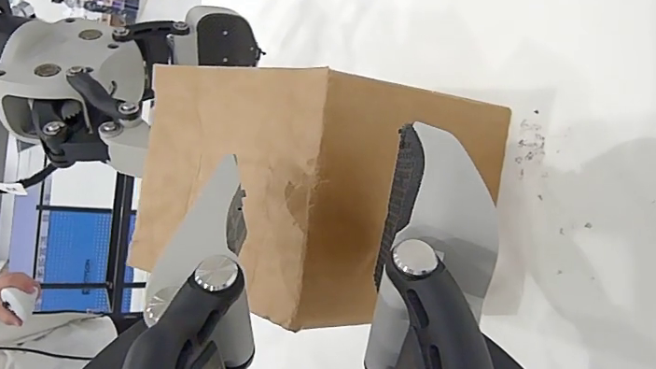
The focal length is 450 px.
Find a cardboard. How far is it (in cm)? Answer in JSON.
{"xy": [314, 139], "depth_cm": 13.0}
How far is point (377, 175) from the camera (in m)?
0.14
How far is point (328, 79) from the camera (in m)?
0.13
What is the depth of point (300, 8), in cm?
36.9
